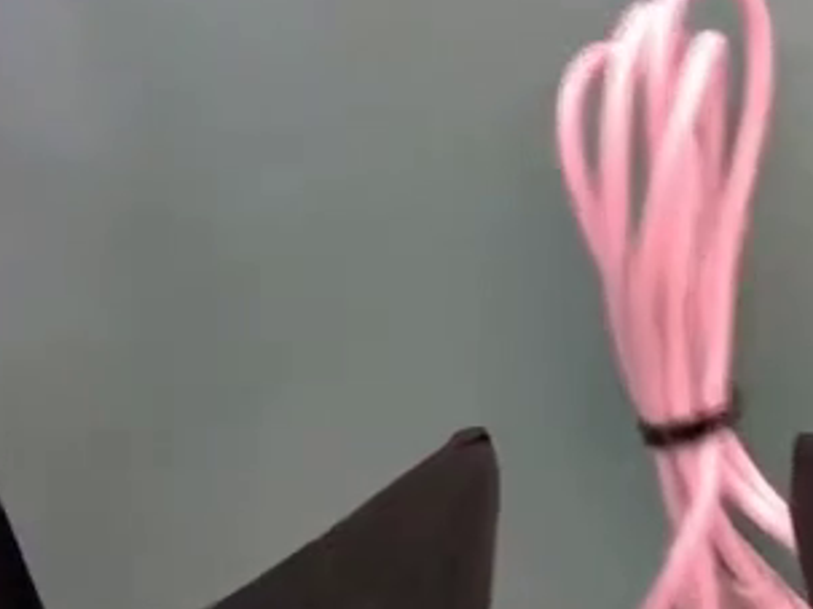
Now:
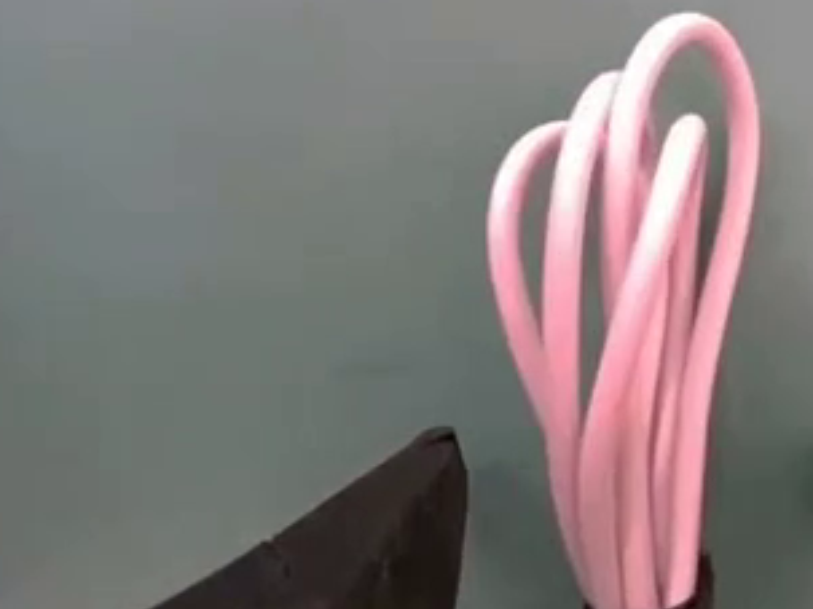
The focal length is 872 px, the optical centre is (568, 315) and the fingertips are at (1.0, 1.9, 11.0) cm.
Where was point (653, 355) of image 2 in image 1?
[688, 204]
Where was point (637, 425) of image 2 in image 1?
[675, 260]
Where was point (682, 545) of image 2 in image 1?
[714, 360]
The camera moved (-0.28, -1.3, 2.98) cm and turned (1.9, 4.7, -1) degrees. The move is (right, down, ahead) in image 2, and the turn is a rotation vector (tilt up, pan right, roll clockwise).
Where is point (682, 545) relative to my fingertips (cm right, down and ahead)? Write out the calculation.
Match in image 1: (714, 360)
Lens distortion: small
Corrected for the turn = (714, 360) rotated by (-1.9, -4.7, 1) degrees = (640, 390)
Disparity in y = 390 − 545 = -155 px
Pixels from centre = 390 − 315 = 75 px
Depth = (focal length × move down − pixels from centre × move ahead) ÷ disparity = (872 × (-1.3) − 75 × 2.98) ÷ (-155) = (-1133.6 − 223.5) ÷ (-155) = -1357.1 ÷ (-155) = 8.8 cm
Right of the camera = (x − centre x) × depth ÷ focal length = (682 − 568) × 8.8 ÷ 872 = 1.2 cm
Down from the camera = (y − centre y) × depth ÷ focal length = (545 − 315) × 8.8 ÷ 872 = 2.3 cm
From the fingertips = (right, down, depth) − fingertips = (1.2, 2.3, 8.8) − (1.0, 1.9, 11.0) = (0.2, 0.4, -2.2) cm
Between the fingers? yes
